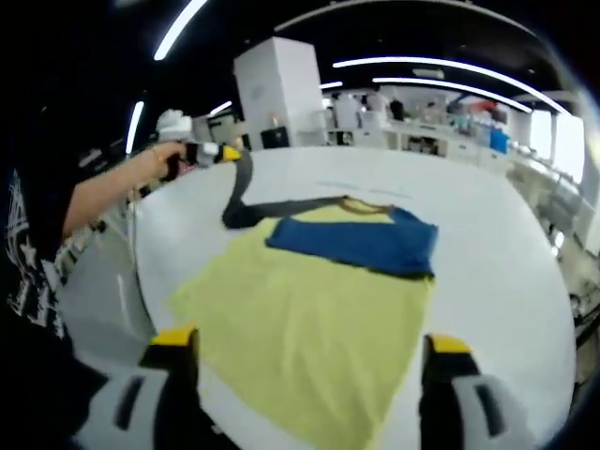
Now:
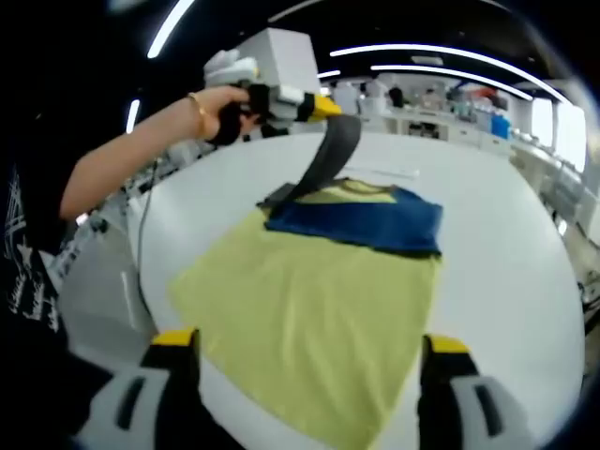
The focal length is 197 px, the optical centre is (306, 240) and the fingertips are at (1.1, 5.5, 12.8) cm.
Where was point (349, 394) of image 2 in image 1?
[344, 404]
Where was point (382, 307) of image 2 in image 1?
[377, 326]
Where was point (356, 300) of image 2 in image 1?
[352, 319]
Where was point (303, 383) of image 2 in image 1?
[300, 393]
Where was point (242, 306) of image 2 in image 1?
[243, 320]
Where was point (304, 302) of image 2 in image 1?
[302, 319]
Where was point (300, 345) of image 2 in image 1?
[298, 359]
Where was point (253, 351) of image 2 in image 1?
[253, 362]
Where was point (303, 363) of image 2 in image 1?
[301, 375]
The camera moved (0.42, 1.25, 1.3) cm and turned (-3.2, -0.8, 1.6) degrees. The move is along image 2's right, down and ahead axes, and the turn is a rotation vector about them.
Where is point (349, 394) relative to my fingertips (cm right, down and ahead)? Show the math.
Match in image 1: (344, 404)
Lens distortion: too large to triangulate
Estimated depth: about 12.9 cm
Right of the camera: about 3.7 cm
Down from the camera: about 13.2 cm
From the fingertips = (right, down, depth) - fingertips = (3.7, 13.2, 12.9) - (1.1, 5.5, 12.8) = (2.6, 7.7, 0.1) cm
Between the fingers? no
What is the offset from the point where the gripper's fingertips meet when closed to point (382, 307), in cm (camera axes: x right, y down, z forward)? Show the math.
Match in image 1: (377, 326)
Lens distortion: too large to triangulate
Estimated depth: about 18.9 cm
Right of the camera: about 8.0 cm
Down from the camera: about 7.0 cm
From the fingertips = (right, down, depth) - fingertips = (8.0, 7.0, 18.9) - (1.1, 5.5, 12.8) = (6.9, 1.5, 6.1) cm
Between the fingers? no
